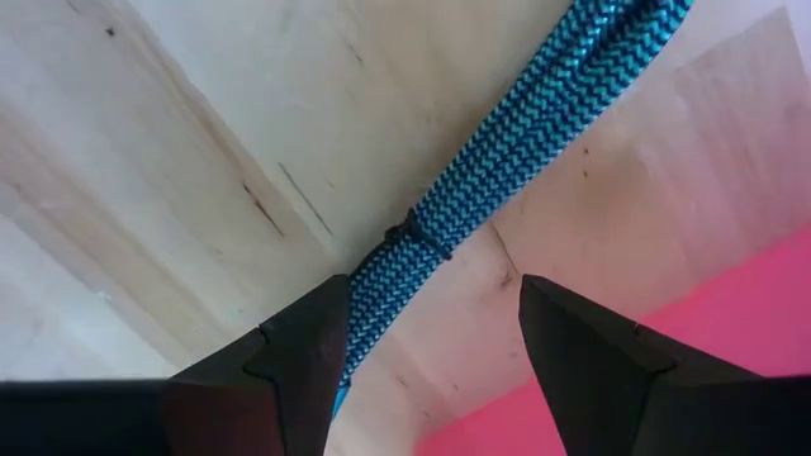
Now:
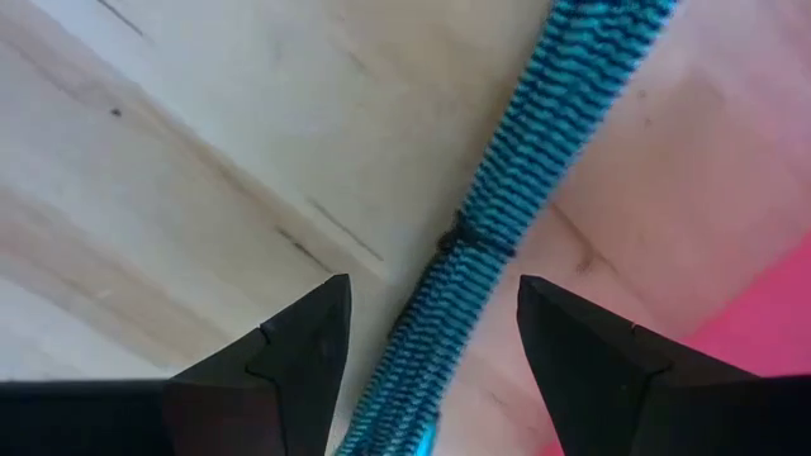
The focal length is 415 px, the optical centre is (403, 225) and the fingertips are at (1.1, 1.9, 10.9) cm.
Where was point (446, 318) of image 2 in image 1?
[378, 299]
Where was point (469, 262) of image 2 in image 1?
[410, 256]
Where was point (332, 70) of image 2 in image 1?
[329, 53]
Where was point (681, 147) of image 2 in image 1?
[605, 202]
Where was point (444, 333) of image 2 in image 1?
[372, 312]
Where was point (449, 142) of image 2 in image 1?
[414, 147]
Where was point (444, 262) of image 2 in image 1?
[388, 251]
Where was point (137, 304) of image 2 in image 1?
[85, 224]
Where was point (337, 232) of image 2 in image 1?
[297, 200]
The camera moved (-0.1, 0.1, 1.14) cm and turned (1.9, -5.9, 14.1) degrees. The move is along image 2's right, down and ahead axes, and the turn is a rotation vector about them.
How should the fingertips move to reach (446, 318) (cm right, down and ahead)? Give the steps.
In image 1: (378, 299)
Lens distortion: small
Without the rotation = (378, 299) rotated by (-1.9, 5.9, -14.1) degrees = (441, 312)
Shift in y = 312 - 318 = -6 px, too small to triangulate
Estimated depth ≈ 9.9 cm
Right of the camera = (x - centre x) * depth / focal length = (446 - 403) * 9.9 / 415 = 1.0 cm
Down from the camera = (y - centre y) * depth / focal length = (318 - 225) * 9.9 / 415 = 2.2 cm
Offset = (right, down, depth) - fingertips = (1.0, 2.2, 9.9) - (1.1, 1.9, 10.9) = (-0.1, 0.3, -1.0) cm
Between the fingers? yes
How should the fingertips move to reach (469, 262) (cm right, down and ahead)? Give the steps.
In image 1: (410, 256)
Lens distortion: small
Without the rotation = (410, 256) rotated by (-1.9, 5.9, -14.1) degrees = (462, 262)
Shift in x = 462 - 469 = -7 px, too small to triangulate
Estimated depth ≈ 9.5 cm
Right of the camera = (x - centre x) * depth / focal length = (469 - 403) * 9.5 / 415 = 1.5 cm
Down from the camera = (y - centre y) * depth / focal length = (262 - 225) * 9.5 / 415 = 0.8 cm
Offset = (right, down, depth) - fingertips = (1.5, 0.8, 9.5) - (1.1, 1.9, 10.9) = (0.4, -1.1, -1.4) cm
Between the fingers? maybe
